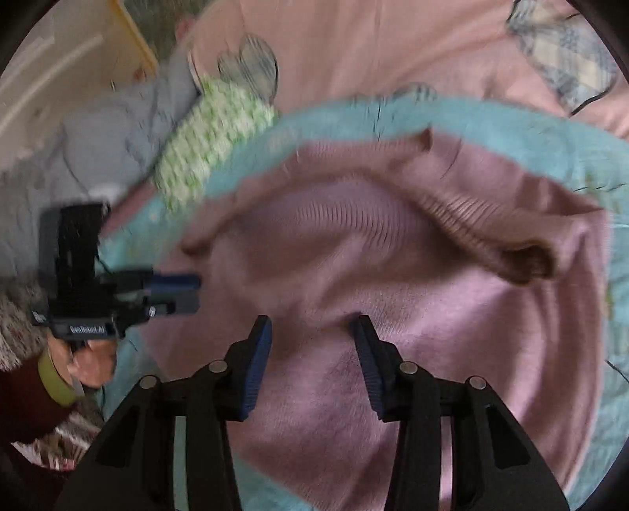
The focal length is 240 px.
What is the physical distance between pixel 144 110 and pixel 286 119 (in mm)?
432

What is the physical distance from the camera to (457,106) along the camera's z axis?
214mm

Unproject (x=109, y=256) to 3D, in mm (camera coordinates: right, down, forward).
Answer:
(-529, -5, 464)

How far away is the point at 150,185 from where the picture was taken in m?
0.507

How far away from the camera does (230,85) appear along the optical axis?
0.409 m

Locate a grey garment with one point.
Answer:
[102,130]

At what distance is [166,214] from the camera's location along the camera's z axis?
0.486m

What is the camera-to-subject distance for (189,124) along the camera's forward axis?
46.5cm

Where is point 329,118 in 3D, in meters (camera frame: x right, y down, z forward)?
(0.027, -0.219, 0.333)

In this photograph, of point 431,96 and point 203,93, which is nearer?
point 431,96

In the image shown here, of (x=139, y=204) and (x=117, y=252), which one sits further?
(x=139, y=204)

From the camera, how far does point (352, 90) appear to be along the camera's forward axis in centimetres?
30.7

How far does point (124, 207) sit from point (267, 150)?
0.489 m

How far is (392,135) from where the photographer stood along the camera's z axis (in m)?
0.241

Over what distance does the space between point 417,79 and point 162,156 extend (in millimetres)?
580

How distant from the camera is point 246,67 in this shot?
344 mm

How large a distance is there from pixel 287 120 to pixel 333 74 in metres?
0.144

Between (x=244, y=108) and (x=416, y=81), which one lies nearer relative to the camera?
(x=416, y=81)
